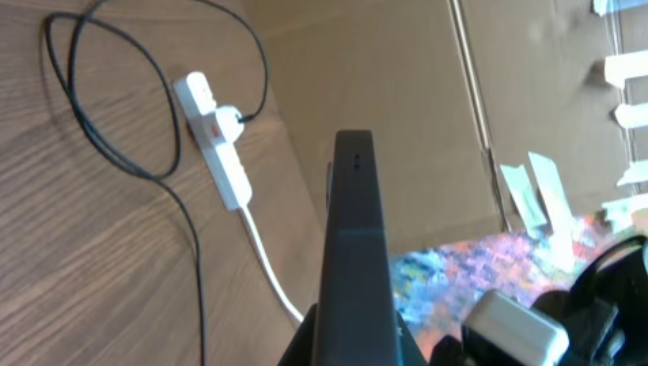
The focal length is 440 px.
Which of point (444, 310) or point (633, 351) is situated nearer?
point (633, 351)

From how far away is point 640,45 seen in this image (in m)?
0.857

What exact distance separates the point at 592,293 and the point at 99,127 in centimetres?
47.2

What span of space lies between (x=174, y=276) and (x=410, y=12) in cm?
70.3

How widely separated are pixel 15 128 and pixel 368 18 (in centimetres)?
72.1

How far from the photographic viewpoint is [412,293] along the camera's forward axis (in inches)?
45.63

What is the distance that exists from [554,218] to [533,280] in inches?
7.07

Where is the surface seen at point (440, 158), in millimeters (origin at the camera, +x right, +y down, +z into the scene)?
(273, -57, 1012)

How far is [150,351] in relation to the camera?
1.541ft

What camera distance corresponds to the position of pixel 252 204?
77.3cm

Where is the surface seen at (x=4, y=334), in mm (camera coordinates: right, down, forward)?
(-229, 108, 340)

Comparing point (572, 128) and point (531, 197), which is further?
point (531, 197)

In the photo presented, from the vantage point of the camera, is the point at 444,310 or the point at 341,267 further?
the point at 444,310

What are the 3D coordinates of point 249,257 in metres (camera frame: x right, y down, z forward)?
(-0.118, 0.119, 0.722)

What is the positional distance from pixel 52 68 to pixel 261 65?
582mm

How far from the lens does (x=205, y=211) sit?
2.078 ft

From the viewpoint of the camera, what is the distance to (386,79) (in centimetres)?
97.2

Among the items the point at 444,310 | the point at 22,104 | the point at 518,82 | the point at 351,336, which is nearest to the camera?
the point at 351,336

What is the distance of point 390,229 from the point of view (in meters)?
1.097

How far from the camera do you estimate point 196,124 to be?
640mm

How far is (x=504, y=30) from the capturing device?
894 mm

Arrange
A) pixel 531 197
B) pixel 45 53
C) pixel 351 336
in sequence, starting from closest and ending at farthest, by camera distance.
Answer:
pixel 351 336, pixel 45 53, pixel 531 197

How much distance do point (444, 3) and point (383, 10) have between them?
0.423 ft
